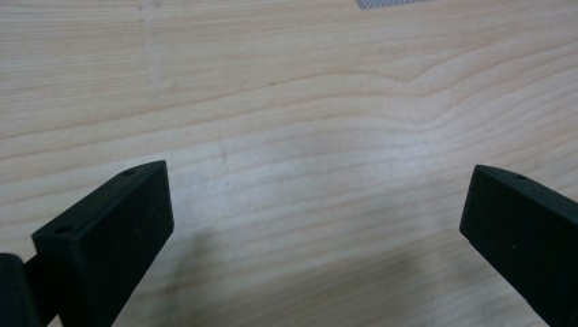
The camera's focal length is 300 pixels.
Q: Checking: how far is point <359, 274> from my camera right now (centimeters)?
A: 10.5cm.
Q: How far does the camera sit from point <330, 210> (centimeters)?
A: 11.5cm.
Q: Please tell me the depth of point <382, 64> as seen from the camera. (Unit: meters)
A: 0.151m.
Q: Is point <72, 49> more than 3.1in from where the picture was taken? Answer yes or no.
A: Yes.
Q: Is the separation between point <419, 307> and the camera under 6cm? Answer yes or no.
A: No.
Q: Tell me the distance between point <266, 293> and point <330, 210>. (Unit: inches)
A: 1.5in.
